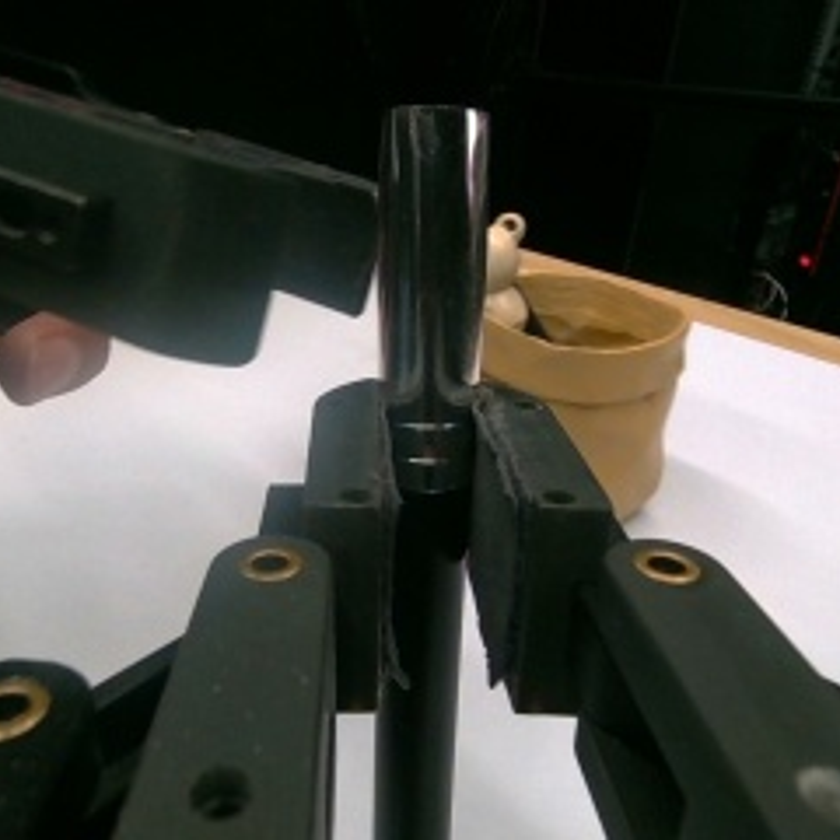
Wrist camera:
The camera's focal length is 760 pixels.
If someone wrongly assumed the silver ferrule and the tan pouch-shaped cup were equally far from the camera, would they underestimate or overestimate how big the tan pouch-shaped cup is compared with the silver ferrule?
underestimate
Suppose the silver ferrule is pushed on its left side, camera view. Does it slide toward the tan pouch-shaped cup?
yes
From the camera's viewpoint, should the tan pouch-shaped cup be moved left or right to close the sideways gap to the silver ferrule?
left
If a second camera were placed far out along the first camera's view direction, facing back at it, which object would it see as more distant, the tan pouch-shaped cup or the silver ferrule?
the silver ferrule
